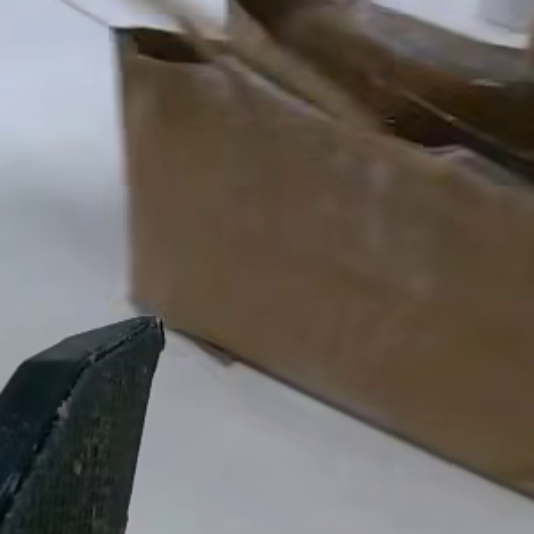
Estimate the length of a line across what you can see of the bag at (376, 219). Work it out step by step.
True size ≈ 14.8 cm
Endpoints: (302, 386), (459, 35)
Size in the image = √((459 - 302)² + (386 - 35)²) = 385 px
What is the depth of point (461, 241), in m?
0.220
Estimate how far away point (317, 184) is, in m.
0.237
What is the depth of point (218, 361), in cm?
30.9
